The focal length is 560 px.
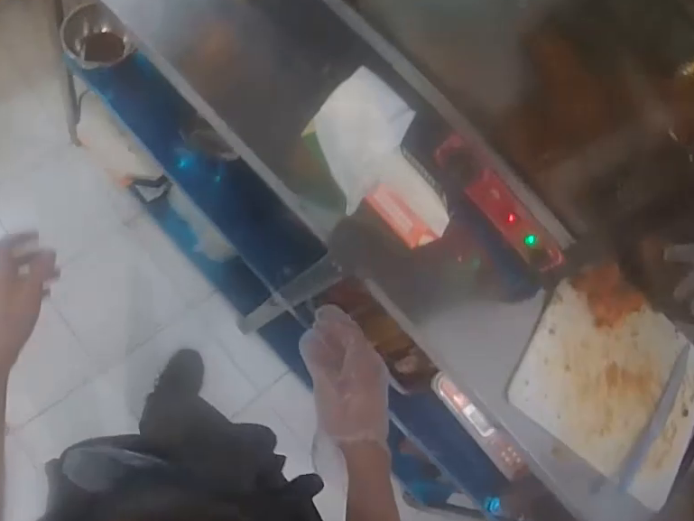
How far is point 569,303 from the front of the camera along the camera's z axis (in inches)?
32.58

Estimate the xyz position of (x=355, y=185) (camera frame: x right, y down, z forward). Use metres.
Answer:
(0.010, -0.091, 0.684)

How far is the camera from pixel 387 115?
73.2 centimetres

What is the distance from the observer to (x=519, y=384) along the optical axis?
770 mm

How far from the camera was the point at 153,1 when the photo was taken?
813 mm

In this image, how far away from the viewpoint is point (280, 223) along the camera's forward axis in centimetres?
112.0

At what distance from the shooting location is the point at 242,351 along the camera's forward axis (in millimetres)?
1486

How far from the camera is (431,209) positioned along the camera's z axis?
30.46 inches

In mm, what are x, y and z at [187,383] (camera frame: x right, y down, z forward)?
(-379, 315, 1332)

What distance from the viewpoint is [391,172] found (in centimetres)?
74.1

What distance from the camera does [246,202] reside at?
111.3 cm

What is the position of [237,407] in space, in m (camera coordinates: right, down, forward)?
(-0.281, 0.412, 1.487)
